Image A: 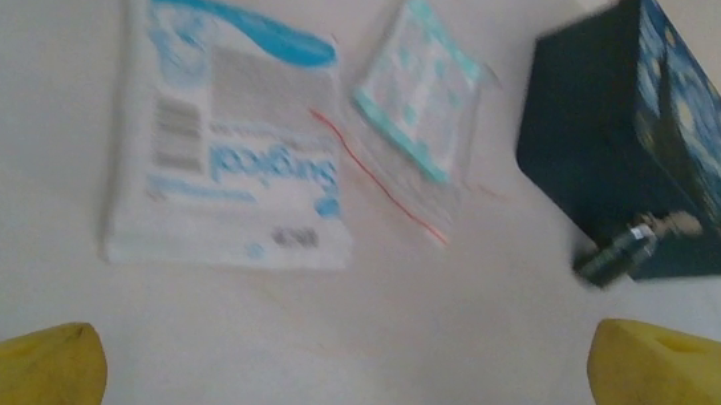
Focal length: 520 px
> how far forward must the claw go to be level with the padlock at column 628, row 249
0.195 m
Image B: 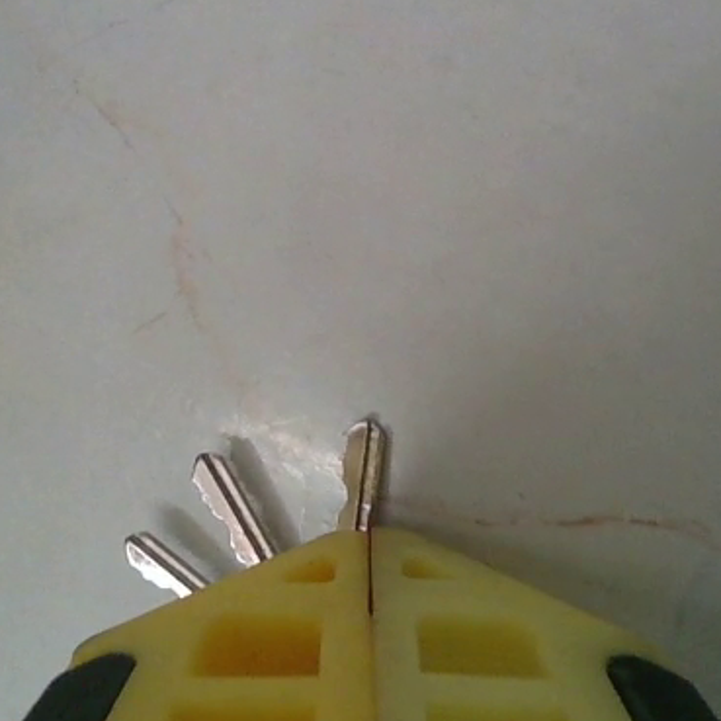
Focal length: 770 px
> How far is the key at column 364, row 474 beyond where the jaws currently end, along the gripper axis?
0.006 m
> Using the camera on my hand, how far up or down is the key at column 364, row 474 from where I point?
0.010 m up
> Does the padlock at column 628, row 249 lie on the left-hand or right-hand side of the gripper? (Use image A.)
right
